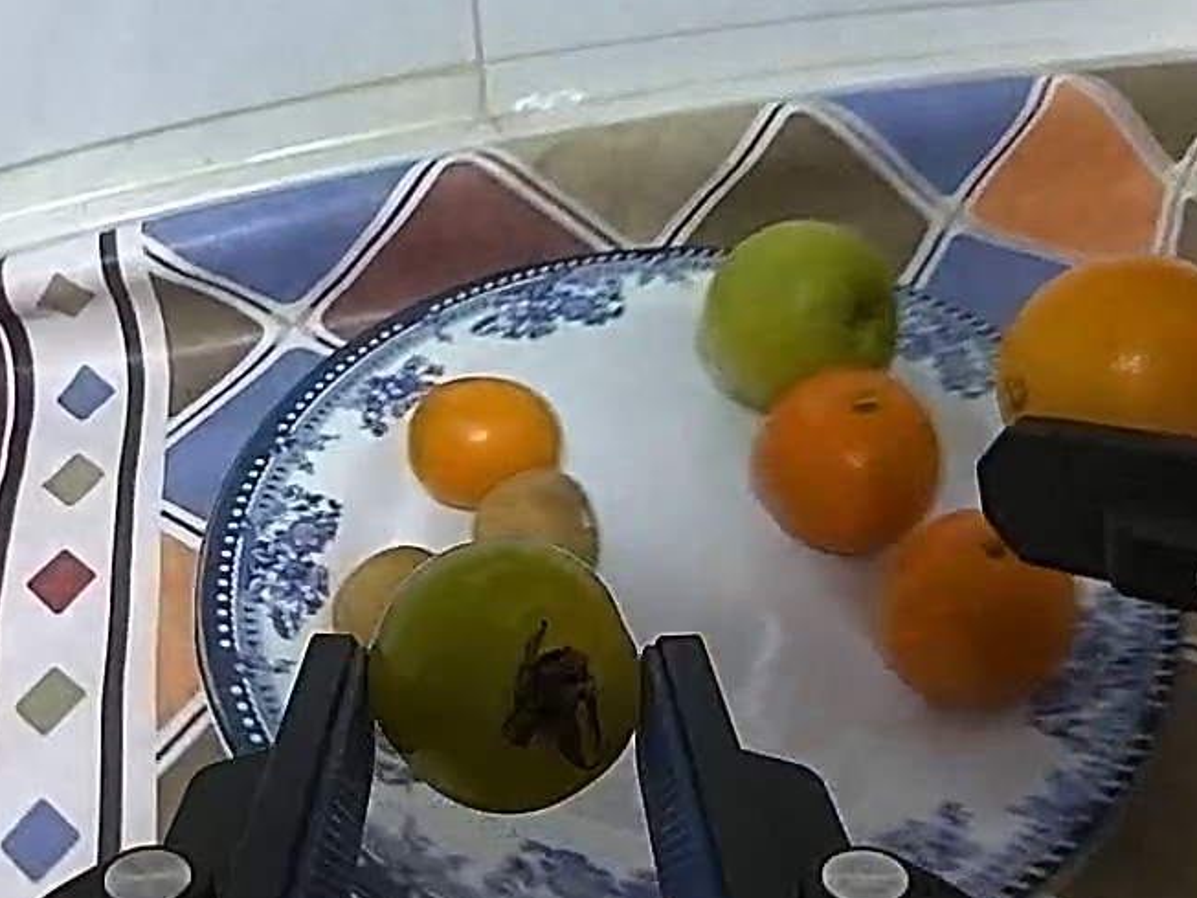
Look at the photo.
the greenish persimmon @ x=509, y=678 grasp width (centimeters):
2.7
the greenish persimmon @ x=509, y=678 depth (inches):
4.1
